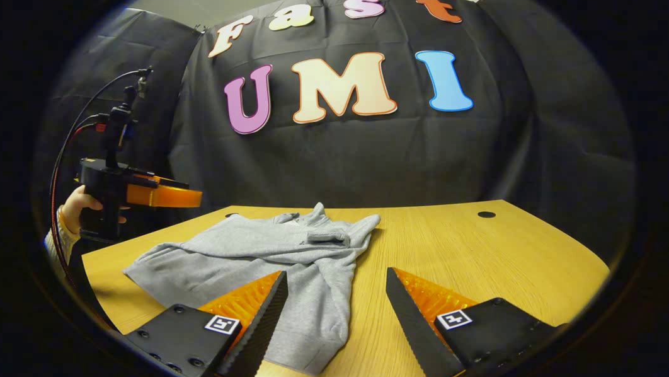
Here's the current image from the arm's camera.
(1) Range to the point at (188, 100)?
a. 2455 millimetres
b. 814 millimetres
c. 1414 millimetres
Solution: b
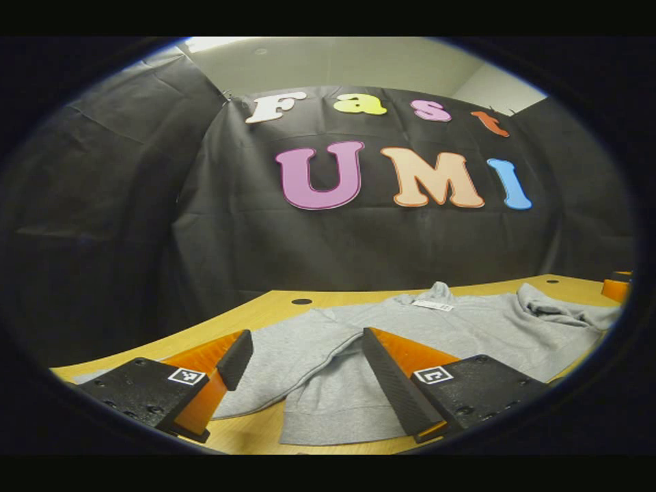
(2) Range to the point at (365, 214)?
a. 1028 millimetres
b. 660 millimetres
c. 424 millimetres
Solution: b
